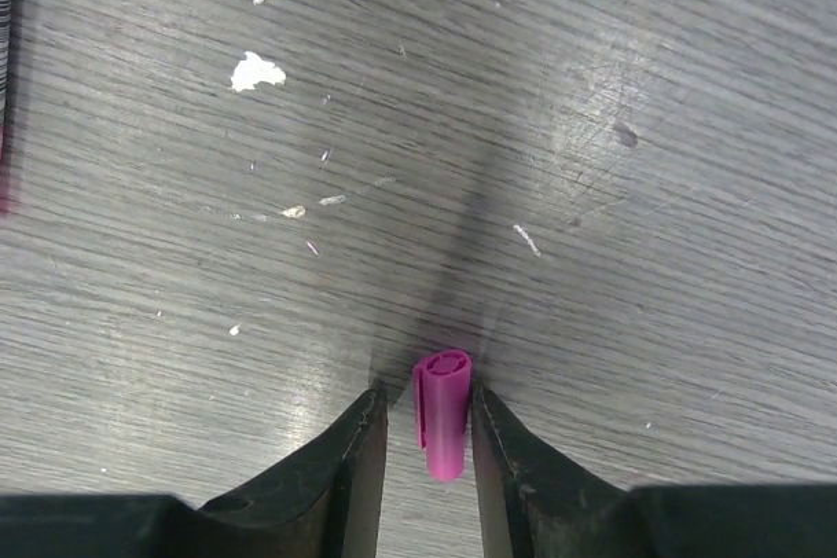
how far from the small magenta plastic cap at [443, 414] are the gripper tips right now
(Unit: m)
0.009
